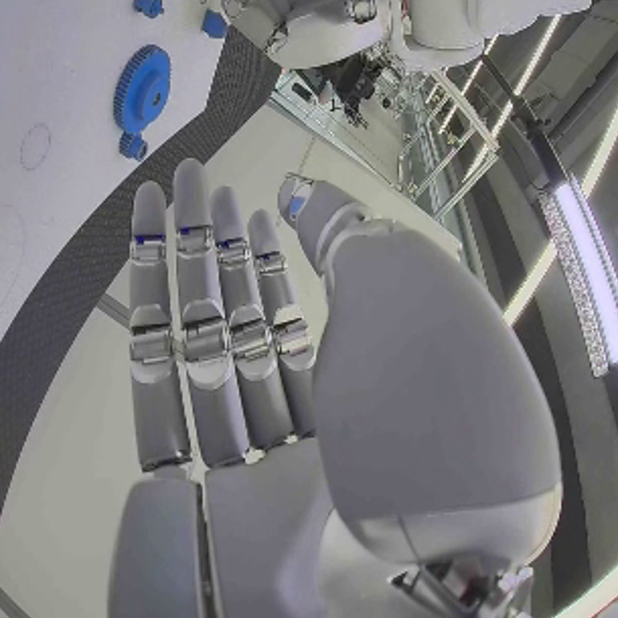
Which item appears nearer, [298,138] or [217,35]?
[217,35]

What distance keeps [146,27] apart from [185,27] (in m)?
0.058

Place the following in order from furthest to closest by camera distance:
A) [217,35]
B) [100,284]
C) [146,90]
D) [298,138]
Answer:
[298,138] → [100,284] → [217,35] → [146,90]

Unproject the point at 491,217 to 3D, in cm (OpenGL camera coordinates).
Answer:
(223.1, 87.2, -280.5)

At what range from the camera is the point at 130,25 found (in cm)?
13.0

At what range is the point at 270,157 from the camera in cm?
147.3

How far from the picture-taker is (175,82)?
235mm

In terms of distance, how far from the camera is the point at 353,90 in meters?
1.957

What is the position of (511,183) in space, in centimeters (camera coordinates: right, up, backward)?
(232.9, 113.7, -246.5)

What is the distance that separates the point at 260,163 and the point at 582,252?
1.495m

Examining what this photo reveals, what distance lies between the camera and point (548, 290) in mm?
1968

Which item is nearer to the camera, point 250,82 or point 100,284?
point 100,284

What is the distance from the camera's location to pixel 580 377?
5.166 feet

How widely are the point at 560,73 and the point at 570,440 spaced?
12.079 ft

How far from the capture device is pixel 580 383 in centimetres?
157.2

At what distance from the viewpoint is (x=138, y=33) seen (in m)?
0.143

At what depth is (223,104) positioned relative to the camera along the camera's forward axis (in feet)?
1.381

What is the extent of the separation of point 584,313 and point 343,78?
212.8 cm

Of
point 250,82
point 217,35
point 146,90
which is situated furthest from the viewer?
point 250,82

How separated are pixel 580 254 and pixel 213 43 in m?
0.769

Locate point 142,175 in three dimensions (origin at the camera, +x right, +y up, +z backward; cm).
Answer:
(-20.2, 12.1, -28.3)

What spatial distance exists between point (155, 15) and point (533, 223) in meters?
3.122
